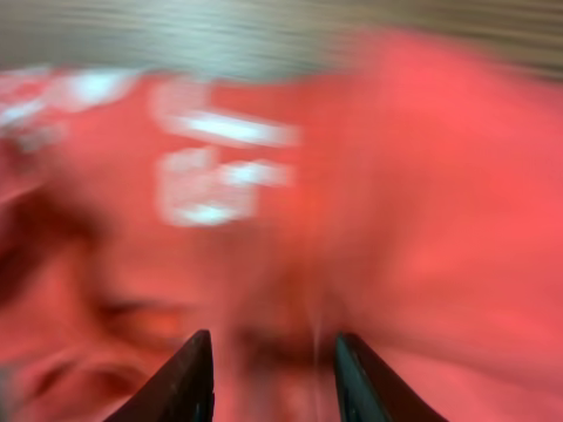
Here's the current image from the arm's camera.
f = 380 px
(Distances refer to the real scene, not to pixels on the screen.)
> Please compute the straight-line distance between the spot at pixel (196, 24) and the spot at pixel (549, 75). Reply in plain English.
121 mm or so.
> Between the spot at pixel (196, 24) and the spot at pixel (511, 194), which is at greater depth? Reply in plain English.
It would be the spot at pixel (196, 24).
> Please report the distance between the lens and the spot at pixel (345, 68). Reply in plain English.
It's 128 mm away.
